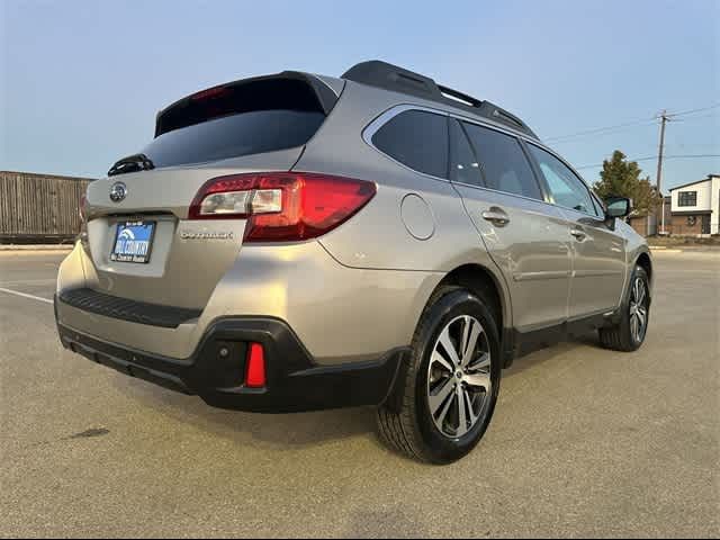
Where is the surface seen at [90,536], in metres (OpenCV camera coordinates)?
(-0.93, 0.92, 1.84)

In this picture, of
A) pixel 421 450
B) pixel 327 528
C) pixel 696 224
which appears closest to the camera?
pixel 327 528

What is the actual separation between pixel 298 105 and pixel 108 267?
3.77 feet

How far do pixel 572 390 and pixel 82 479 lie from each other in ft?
9.38

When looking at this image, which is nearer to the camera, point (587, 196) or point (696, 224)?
point (587, 196)

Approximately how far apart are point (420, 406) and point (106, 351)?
1362 millimetres

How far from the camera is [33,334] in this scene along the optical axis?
508 centimetres

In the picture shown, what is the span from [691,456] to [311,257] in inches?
81.1

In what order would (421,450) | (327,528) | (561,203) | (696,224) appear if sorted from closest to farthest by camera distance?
(327,528) → (421,450) → (561,203) → (696,224)

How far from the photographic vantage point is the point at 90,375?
3.79 meters

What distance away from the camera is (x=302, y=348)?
1902 mm

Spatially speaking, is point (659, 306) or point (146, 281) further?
point (659, 306)

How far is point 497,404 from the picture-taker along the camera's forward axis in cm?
319

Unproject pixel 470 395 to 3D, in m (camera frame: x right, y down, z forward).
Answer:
(0.55, 0.62, 2.62)

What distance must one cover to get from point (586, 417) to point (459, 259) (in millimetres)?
1346

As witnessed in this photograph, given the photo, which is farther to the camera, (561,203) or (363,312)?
(561,203)

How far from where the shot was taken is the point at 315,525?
6.20 ft

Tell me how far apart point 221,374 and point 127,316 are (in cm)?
56

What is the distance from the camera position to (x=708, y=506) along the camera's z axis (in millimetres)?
2051

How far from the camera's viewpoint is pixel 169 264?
6.97 feet

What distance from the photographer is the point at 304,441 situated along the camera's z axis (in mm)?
2604

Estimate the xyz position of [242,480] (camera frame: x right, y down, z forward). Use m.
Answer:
(-0.49, 0.88, 2.22)

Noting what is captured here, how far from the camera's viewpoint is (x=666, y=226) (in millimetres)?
66875
